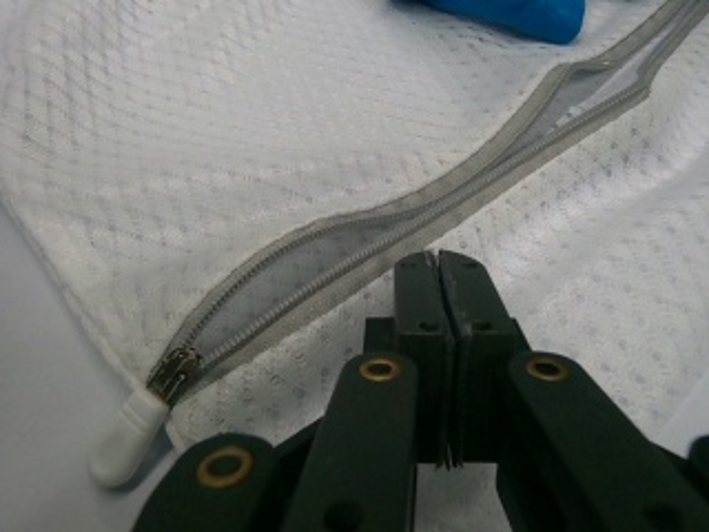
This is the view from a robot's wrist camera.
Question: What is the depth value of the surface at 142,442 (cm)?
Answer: Somewhere near 9.5 cm.

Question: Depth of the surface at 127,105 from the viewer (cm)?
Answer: It's about 15.1 cm away.

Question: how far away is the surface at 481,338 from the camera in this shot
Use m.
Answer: 0.072 m, roughly.

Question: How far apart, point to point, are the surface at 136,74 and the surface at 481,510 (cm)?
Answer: Estimated: 15.8 cm.

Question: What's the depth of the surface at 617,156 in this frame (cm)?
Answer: Somewhere near 13.1 cm.

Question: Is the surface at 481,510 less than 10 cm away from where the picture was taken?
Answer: Yes.

